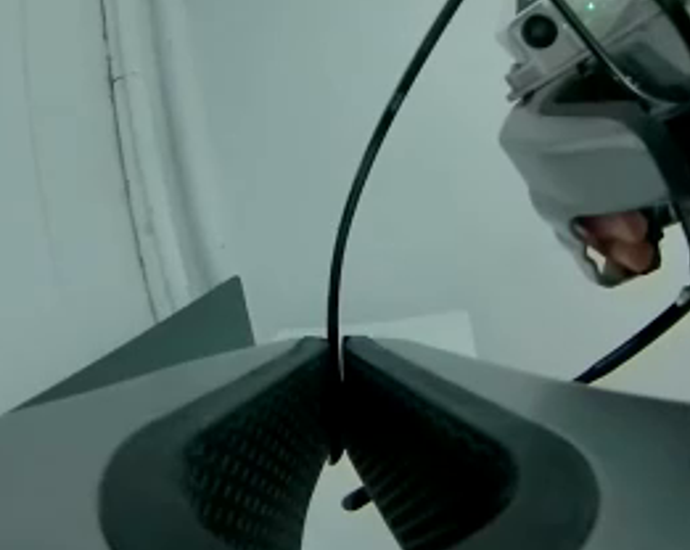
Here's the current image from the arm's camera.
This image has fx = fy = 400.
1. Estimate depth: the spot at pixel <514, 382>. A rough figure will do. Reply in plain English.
The range from the camera to the spot at pixel <514, 382> is 8cm.
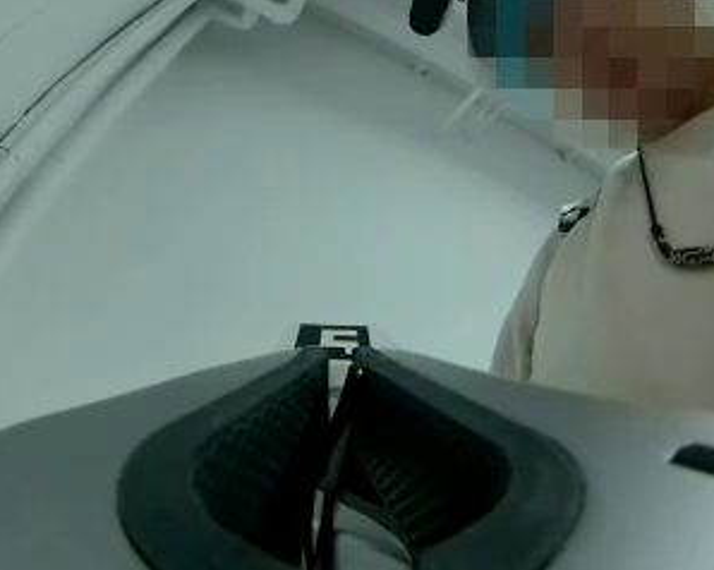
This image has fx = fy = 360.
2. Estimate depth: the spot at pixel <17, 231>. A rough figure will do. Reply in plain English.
The range from the camera to the spot at pixel <17, 231> is 77cm.
